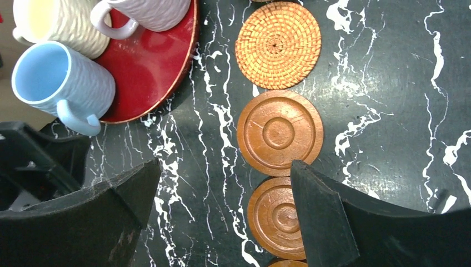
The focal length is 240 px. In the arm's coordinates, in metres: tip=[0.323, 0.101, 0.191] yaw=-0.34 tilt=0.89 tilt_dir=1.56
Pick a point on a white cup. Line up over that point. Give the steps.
White cup: at (158, 14)
Where the gripper would land: (278, 143)
Error right in the picture ≈ -0.147 m
Error up in the picture ≈ 0.167 m
Picture right, in the arm's axes = (cos(yaw), sin(yaw)) = (cos(-0.34), sin(-0.34)) = (0.943, -0.333)
Picture up, in the arm's axes = (-sin(yaw), cos(yaw)) = (0.333, 0.943)
Move = error right · picture right + error up · picture up = -0.147 · (0.943, -0.333) + 0.167 · (0.333, 0.943) = (-0.083, 0.206) m
New position = tip + move = (0.323, 0.101) + (-0.083, 0.206) = (0.240, 0.307) m
Length of the move = √((-0.083)² + 0.206²) = 0.222 m
Lined up to begin with (within 0.02 m)? 0.222 ≥ 0.02, so no
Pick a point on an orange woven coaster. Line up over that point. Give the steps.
Orange woven coaster: at (279, 39)
Where the gripper would land: (278, 143)
Error right in the picture ≈ 0.001 m
Error up in the picture ≈ 0.130 m
Picture right, in the arm's axes = (cos(yaw), sin(yaw)) = (cos(-0.34), sin(-0.34)) = (0.943, -0.333)
Picture up, in the arm's axes = (-sin(yaw), cos(yaw)) = (0.333, 0.943)
Move = error right · picture right + error up · picture up = 0.001 · (0.943, -0.333) + 0.130 · (0.333, 0.943) = (0.044, 0.122) m
New position = tip + move = (0.323, 0.101) + (0.044, 0.122) = (0.367, 0.223) m
Length of the move = √(0.044² + 0.122²) = 0.130 m
Lined up to begin with (within 0.02 m)? 0.130 ≥ 0.02, so no
